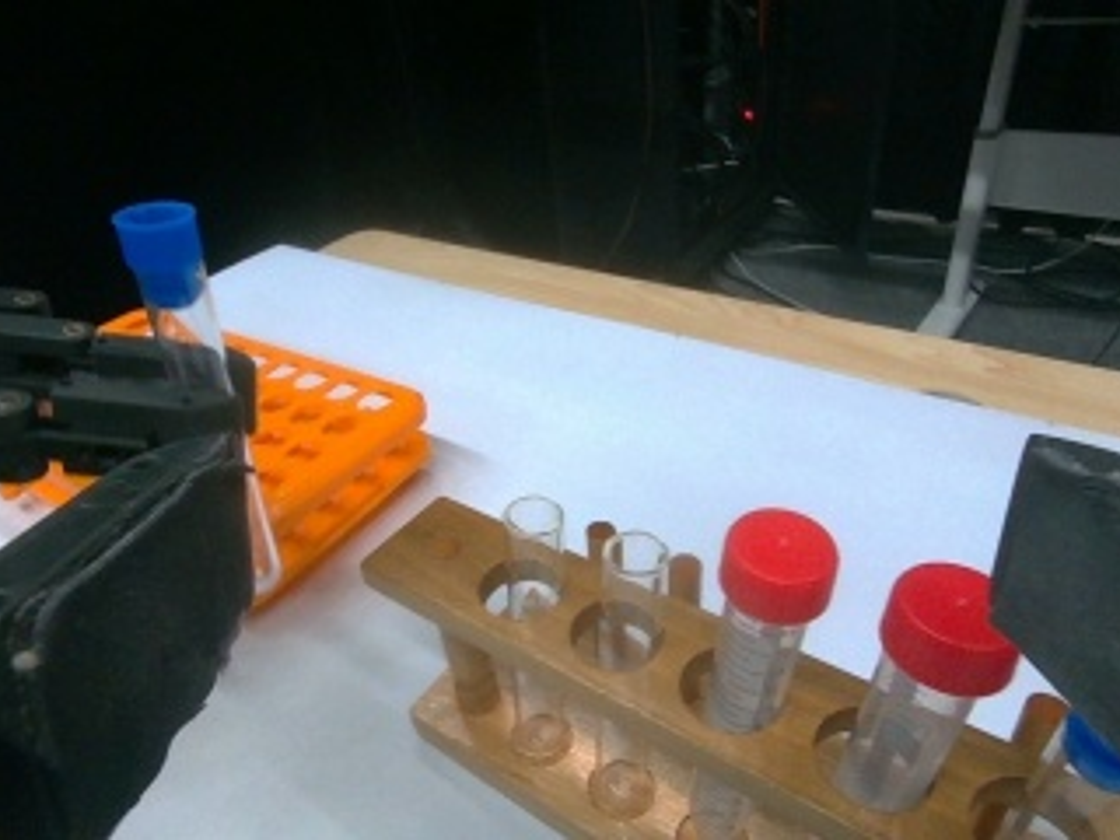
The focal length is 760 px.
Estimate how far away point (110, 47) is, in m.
1.116
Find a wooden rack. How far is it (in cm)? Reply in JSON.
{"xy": [435, 568], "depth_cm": 20.9}
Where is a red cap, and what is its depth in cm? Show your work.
Position in the image: (775, 572)
Edges: (725, 556), (835, 578)
Span in the image = √((835 - 725)² + (578 - 556)²) = 112 px
True span ≈ 1.9 cm
Depth = focal length × true span / span in the image = 760 × 1.9 / 112 = 12.9 cm
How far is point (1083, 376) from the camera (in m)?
0.424
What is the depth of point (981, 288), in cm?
172.6
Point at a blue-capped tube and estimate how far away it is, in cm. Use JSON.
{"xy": [159, 236], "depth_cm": 16.1}
